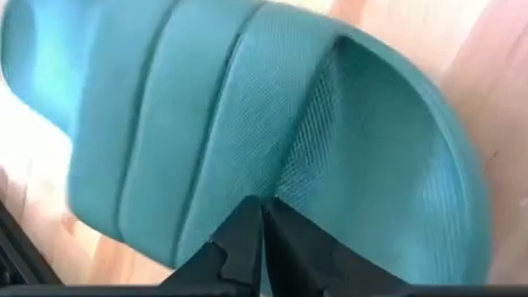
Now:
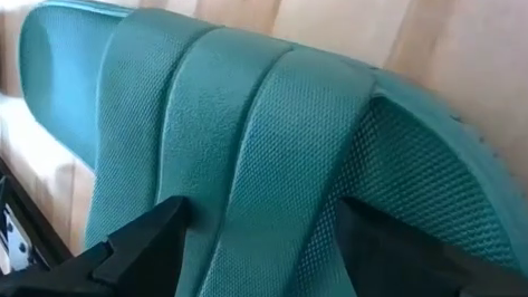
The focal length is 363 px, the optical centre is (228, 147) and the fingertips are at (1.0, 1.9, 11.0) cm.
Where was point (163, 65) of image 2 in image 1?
[151, 21]
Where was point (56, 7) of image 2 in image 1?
out of view
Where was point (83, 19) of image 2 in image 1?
out of view
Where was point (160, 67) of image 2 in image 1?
[148, 23]
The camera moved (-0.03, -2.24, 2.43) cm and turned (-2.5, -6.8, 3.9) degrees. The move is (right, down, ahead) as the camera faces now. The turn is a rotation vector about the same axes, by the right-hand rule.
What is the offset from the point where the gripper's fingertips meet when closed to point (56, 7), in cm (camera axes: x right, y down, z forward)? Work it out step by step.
In image 1: out of view, so can't triangulate
Depth ≈ 18.6 cm
Right of the camera ≈ -8.9 cm
Down from the camera ≈ -7.3 cm
From the fingertips = (right, down, depth) − fingertips = (-8.9, -7.3, 18.6) − (1.0, 1.9, 11.0) = (-9.9, -9.2, 7.6) cm
Would the fingertips close on that exact spot? no
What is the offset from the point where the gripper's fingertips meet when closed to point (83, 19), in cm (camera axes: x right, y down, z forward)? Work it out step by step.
In image 1: out of view, so can't triangulate
Depth ≈ 17.6 cm
Right of the camera = (x − centre x) × depth / focal length = (83 − 228) × 17.6 / 363 = -7.0 cm
Down from the camera = (y − centre y) × depth / focal length = (19 − 147) × 17.6 / 363 = -6.2 cm
From the fingertips = (right, down, depth) − fingertips = (-7.0, -6.2, 17.6) − (1.0, 1.9, 11.0) = (-8.0, -8.1, 6.6) cm
Would the fingertips close on that exact spot? no
